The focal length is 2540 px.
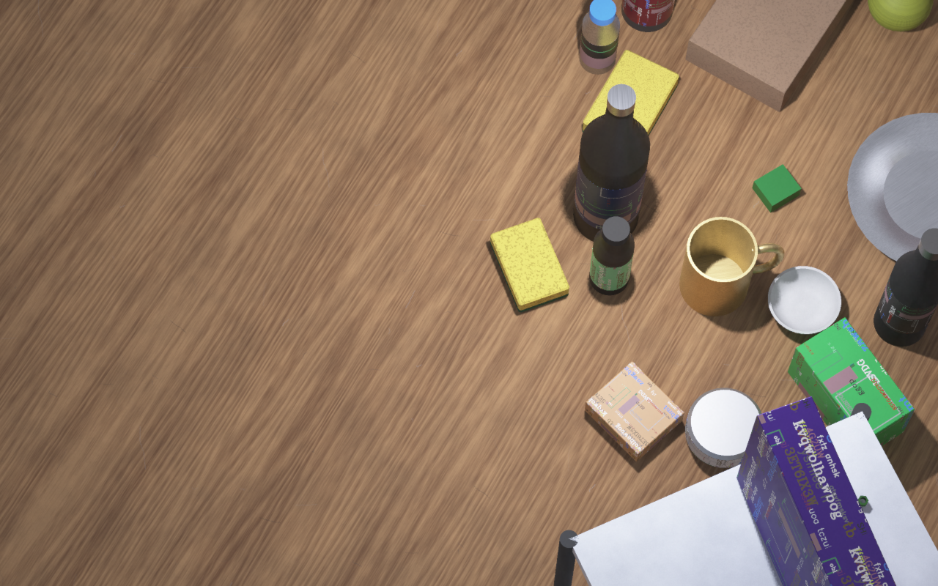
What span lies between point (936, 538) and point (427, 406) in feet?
1.90

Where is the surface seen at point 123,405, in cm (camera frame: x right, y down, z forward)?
(-38.7, 12.6, 284.4)

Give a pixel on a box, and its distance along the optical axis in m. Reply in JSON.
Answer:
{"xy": [849, 381], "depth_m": 2.777}

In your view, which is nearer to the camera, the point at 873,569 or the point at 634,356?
the point at 873,569

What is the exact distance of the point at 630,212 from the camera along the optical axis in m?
2.86

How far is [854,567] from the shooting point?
230.6 cm

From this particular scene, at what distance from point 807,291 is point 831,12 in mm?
341

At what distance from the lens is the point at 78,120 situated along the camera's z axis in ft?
9.77

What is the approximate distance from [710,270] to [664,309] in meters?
0.07

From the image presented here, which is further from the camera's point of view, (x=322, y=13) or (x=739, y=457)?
(x=322, y=13)

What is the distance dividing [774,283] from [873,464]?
1.276 feet

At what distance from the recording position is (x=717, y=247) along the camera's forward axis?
9.494 feet

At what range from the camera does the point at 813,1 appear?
2.99 m

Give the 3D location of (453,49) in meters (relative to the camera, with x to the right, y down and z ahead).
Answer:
(-0.018, -0.289, 3.016)

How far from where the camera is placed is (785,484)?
2.34 meters

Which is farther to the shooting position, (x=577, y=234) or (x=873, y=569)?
(x=577, y=234)

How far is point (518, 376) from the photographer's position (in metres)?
2.86

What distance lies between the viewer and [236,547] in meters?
2.78
